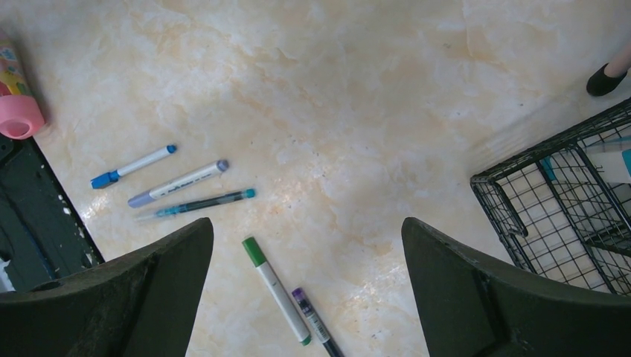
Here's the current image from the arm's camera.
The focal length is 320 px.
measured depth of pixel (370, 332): 0.319 metres
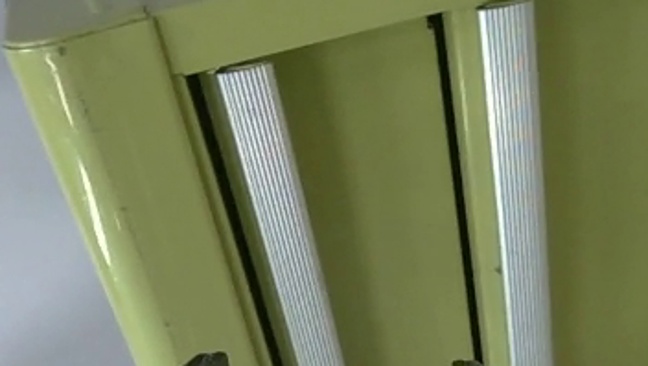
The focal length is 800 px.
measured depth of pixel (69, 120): 0.183 metres
